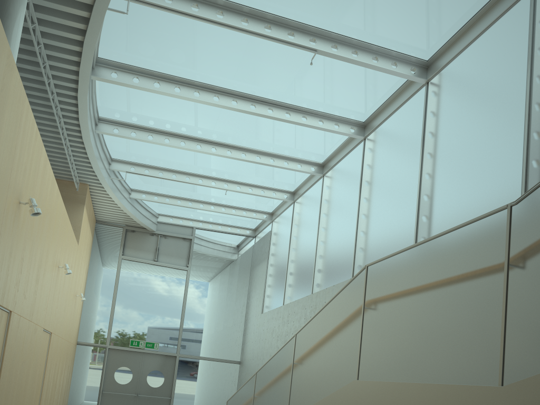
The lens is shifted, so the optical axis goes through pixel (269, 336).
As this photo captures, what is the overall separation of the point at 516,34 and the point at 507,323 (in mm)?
4167

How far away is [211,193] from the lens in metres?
11.5

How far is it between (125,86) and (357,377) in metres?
5.74

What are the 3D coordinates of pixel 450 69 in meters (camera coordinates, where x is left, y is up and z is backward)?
(-2.32, 3.45, -5.78)

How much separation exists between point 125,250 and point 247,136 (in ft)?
20.1

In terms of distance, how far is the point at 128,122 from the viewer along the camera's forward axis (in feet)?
26.8

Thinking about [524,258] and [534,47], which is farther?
[534,47]

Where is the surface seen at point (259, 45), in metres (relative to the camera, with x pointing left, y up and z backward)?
(0.14, 3.89, -5.98)

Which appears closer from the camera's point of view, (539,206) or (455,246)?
(539,206)

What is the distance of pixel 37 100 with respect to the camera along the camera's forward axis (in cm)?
670

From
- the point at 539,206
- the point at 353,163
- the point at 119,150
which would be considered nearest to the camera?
the point at 539,206

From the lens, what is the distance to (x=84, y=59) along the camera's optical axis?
18.4 feet

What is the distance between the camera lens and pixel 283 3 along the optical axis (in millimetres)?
5258

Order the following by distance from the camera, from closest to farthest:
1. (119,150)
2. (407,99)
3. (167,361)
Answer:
(407,99), (119,150), (167,361)

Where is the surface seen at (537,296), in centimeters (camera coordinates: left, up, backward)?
(-133, 20, -223)

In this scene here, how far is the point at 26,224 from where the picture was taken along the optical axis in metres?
5.15

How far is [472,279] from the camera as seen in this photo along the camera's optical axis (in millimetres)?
2674

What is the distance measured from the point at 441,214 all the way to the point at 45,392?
7192 millimetres

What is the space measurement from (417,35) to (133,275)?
31.6 feet

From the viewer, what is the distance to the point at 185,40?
5959 mm

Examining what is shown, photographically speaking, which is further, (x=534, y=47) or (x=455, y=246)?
(x=534, y=47)

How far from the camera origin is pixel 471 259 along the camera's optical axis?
2.70 meters

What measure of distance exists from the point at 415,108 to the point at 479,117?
1.54m
